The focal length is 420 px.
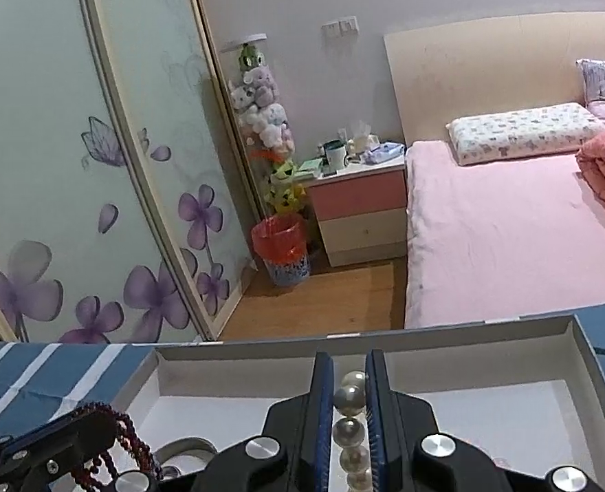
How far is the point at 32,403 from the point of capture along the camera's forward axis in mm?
374

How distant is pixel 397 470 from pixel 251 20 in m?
2.282

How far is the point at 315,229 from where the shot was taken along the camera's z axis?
216.5 centimetres

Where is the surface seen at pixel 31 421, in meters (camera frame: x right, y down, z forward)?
(-0.283, 0.173, 0.343)

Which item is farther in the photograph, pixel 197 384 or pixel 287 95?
pixel 287 95

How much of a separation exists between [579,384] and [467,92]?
190.2cm

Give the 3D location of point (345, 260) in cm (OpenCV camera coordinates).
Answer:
(20.8, 7.0, 205.4)

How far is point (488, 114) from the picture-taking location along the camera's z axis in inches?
69.35

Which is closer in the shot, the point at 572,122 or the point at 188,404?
the point at 188,404

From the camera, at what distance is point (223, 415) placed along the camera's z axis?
0.294 metres

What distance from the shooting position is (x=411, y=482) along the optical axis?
0.226 feet

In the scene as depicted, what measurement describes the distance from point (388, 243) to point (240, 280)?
75.8 centimetres

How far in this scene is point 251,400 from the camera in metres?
0.301

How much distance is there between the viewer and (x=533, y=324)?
24.3 centimetres

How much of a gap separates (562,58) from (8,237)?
2.286 metres

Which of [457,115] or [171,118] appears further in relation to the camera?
[457,115]

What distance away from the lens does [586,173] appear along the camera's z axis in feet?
3.756

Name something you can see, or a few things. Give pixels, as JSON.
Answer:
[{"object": "white pearl strand", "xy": [354, 448]}]
